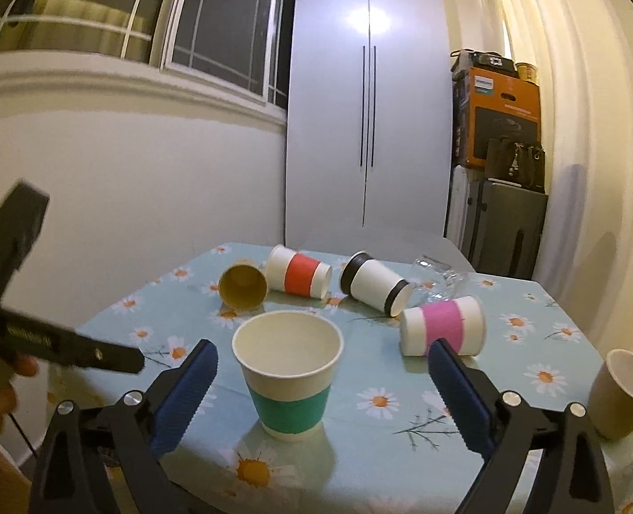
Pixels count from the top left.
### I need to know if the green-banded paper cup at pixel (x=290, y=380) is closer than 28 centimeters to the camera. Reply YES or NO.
YES.

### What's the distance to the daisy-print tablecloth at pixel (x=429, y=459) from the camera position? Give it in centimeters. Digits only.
15.9

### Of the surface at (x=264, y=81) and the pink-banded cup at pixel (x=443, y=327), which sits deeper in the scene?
surface at (x=264, y=81)

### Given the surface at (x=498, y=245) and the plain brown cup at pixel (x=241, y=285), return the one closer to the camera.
plain brown cup at pixel (x=241, y=285)

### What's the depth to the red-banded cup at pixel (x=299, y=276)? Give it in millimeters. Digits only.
404

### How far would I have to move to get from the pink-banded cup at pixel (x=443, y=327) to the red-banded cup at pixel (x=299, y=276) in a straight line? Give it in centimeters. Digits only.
21.9

